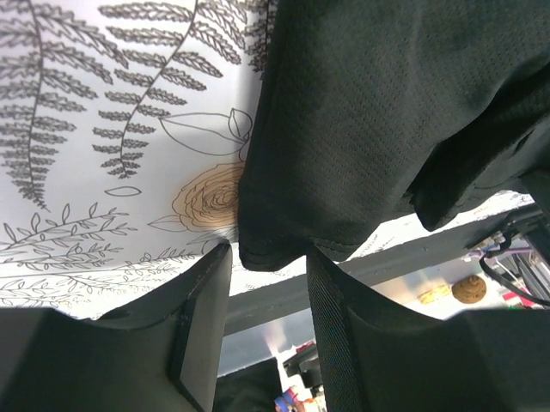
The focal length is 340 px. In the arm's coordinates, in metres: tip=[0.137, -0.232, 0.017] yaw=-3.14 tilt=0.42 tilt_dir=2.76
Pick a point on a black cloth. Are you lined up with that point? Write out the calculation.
Black cloth: at (401, 107)
Where the gripper would land: (265, 249)
Error right in the picture ≈ 0.037 m
Error up in the picture ≈ 0.074 m
Picture right, in the arm's axes = (cos(yaw), sin(yaw)) = (cos(-3.14), sin(-3.14)) = (-1.000, -0.002)
Picture up, in the arm's axes = (-sin(yaw), cos(yaw)) = (0.002, -1.000)
Move = error right × picture right + error up × picture up = 0.037 × (-1.000, -0.002) + 0.074 × (0.002, -1.000) = (-0.037, -0.074) m
Target = tip + move = (0.137, -0.232) + (-0.037, -0.074) = (0.100, -0.306) m
Length of the move = √((-0.037)² + (-0.074)²) = 0.083 m
Lined up (within 0.02 m)? 0.083 ≥ 0.02, so no
